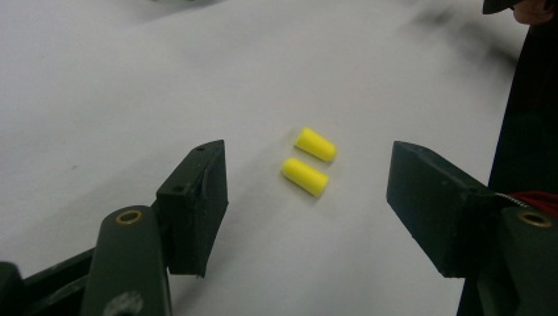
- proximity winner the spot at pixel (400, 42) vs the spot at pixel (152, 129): the spot at pixel (152, 129)
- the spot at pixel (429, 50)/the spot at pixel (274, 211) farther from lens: the spot at pixel (429, 50)
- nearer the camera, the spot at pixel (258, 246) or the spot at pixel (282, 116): the spot at pixel (258, 246)
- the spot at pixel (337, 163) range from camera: 6.9 inches
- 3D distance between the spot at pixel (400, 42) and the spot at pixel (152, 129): 9.8 inches
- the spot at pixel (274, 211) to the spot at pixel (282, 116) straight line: 2.5 inches
